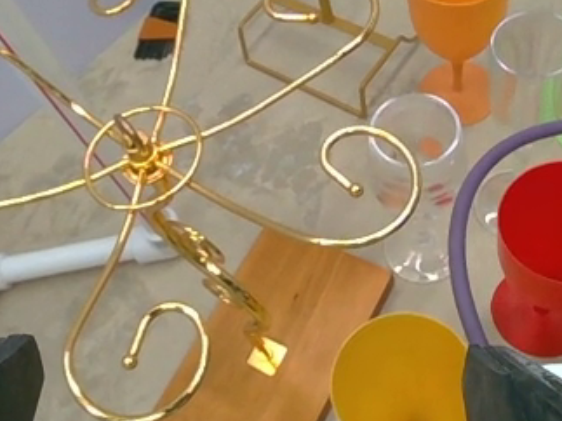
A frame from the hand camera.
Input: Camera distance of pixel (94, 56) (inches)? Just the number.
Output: 32.2
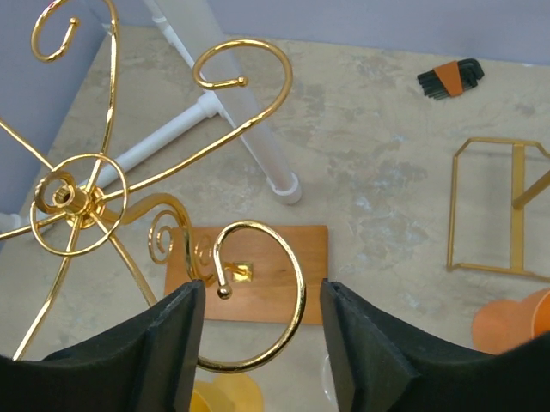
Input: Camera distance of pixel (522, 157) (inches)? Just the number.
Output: 16.2
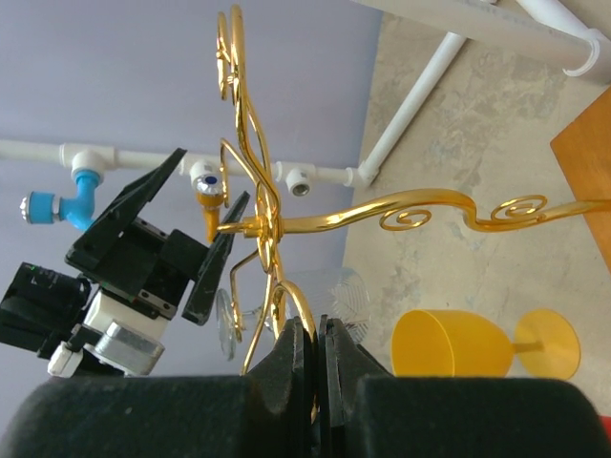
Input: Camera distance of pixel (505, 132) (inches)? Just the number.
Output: 18.6
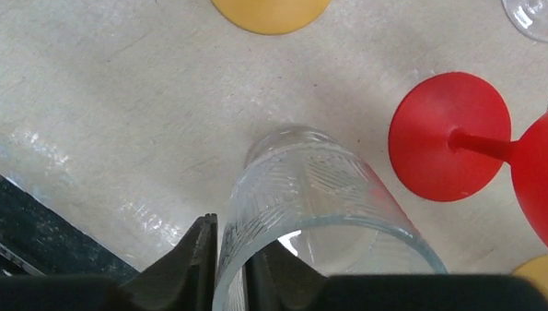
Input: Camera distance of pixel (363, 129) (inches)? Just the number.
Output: 9.1
